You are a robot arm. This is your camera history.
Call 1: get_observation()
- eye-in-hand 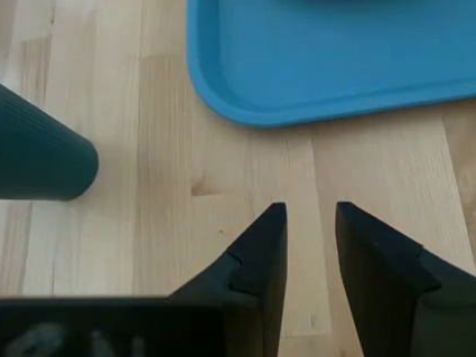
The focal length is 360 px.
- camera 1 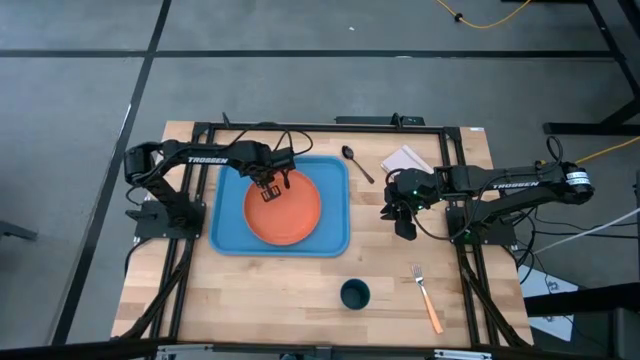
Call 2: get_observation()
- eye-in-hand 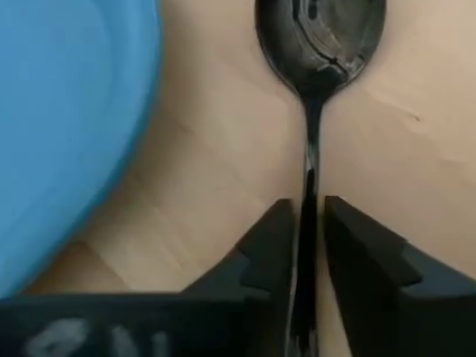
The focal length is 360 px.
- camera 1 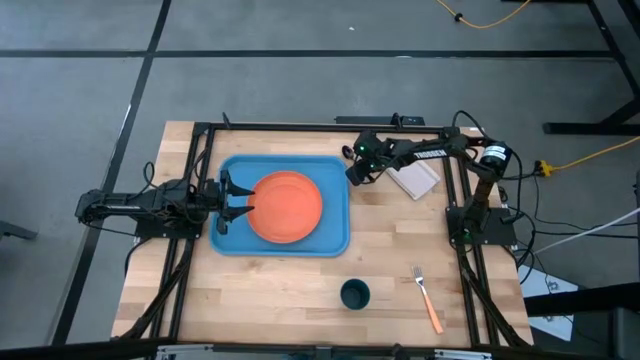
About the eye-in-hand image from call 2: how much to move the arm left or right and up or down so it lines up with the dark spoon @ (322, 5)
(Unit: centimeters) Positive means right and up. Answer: 0.1, 6.0
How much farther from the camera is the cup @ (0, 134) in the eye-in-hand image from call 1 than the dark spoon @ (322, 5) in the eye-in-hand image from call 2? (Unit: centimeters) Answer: 10.5
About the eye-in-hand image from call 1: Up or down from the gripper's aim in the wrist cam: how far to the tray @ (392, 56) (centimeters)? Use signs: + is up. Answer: 3.1
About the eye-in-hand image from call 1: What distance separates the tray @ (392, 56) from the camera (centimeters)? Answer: 26.8
